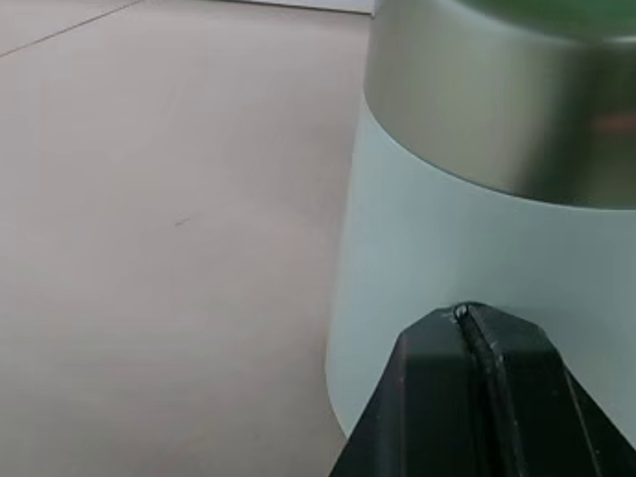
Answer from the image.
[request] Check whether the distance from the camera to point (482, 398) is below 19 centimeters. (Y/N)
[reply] Y
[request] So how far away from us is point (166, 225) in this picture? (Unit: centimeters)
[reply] Its depth is about 18.7 centimeters.
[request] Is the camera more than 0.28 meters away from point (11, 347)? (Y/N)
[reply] N
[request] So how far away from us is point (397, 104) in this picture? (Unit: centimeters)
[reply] The depth is 10.0 centimeters.
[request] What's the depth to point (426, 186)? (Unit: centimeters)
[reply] 9.9 centimeters.
